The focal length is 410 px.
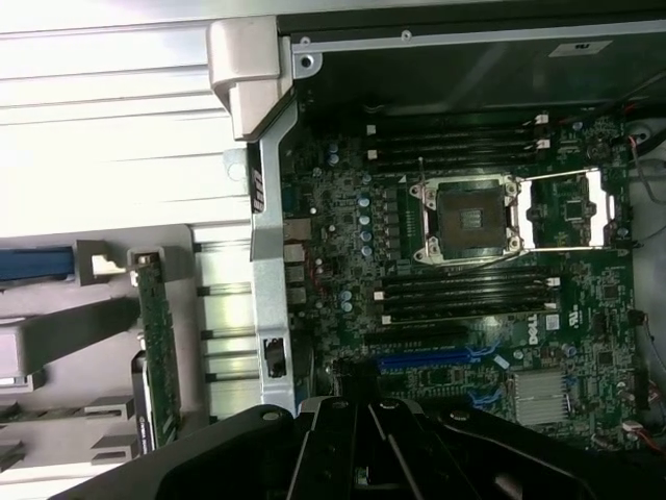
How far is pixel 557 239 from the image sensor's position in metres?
0.356

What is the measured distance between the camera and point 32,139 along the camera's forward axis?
1.208 feet

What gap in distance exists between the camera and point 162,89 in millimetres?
366

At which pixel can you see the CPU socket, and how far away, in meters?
[465,216], 0.352 meters

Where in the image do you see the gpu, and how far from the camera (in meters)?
(159, 349), 0.313 meters

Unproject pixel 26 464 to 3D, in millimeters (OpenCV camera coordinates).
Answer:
(-277, 189, 367)

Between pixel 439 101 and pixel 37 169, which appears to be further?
pixel 37 169

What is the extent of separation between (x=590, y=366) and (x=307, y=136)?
32.1cm

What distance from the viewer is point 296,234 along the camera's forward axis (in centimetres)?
32.3

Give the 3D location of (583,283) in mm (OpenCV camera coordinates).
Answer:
(222, 25, 358)

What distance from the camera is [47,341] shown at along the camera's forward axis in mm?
249

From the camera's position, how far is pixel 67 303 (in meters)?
0.364

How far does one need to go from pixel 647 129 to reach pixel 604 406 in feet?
0.838

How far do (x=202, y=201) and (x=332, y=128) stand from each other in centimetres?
13.4

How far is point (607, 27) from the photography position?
0.671 feet

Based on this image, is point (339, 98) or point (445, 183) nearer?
point (339, 98)

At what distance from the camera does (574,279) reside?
1.174 feet

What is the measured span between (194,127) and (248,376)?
0.758ft
